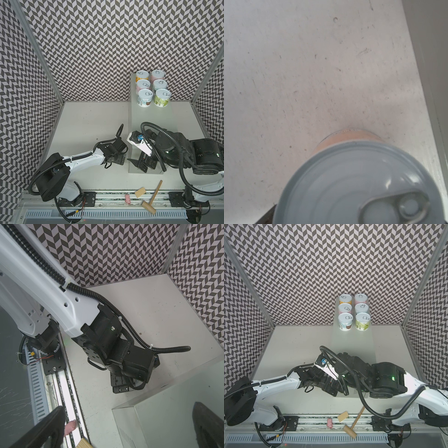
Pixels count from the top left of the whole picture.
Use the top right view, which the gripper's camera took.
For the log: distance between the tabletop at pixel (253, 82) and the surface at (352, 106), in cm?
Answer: approximately 8.1 cm
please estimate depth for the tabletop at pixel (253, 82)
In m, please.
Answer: approximately 0.129 m
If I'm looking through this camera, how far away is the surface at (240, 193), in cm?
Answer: approximately 12.6 cm
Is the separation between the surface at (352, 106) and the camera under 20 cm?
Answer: yep
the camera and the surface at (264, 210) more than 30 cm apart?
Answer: nope
